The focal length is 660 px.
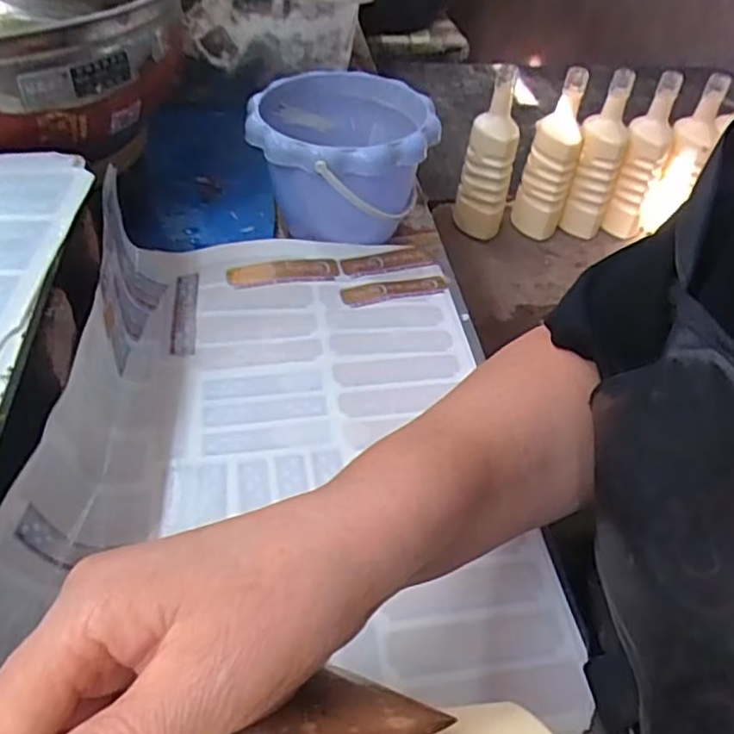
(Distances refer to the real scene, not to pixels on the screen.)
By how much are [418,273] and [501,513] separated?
32.1 centimetres

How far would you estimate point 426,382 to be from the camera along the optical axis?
476 millimetres

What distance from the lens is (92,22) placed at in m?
0.403

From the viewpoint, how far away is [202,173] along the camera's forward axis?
64.1cm

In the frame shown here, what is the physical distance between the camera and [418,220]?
2.036ft

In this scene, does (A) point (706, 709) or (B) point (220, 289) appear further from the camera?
(B) point (220, 289)

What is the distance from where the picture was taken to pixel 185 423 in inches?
17.34

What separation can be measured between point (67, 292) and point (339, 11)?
1.517 ft

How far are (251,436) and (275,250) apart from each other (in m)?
0.174

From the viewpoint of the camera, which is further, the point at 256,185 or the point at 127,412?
the point at 256,185

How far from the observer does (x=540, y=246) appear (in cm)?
111.7

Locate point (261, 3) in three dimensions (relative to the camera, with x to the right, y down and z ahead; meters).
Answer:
(-0.102, -0.351, 0.636)

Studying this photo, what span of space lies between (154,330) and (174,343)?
0.058 feet

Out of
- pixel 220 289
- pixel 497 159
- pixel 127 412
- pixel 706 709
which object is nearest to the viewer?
pixel 706 709

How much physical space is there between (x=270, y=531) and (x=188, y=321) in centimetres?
33.5

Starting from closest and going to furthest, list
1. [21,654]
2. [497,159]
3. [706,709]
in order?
[21,654], [706,709], [497,159]

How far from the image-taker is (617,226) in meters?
1.107

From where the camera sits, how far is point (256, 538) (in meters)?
0.192

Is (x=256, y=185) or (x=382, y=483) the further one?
(x=256, y=185)

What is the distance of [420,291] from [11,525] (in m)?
0.346

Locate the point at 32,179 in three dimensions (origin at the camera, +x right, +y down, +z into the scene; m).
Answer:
(-0.198, -0.111, 0.390)

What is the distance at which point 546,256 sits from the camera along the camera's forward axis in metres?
1.085

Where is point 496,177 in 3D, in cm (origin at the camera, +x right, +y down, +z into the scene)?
(19.9, -29.1, 100.9)
